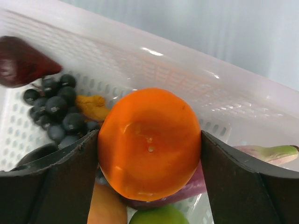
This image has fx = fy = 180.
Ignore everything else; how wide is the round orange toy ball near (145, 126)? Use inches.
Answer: 2.8
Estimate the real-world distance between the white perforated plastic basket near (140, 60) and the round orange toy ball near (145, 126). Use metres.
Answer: 0.045
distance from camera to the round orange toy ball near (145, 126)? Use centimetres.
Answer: 11.5
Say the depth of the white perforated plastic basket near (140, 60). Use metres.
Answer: 0.124
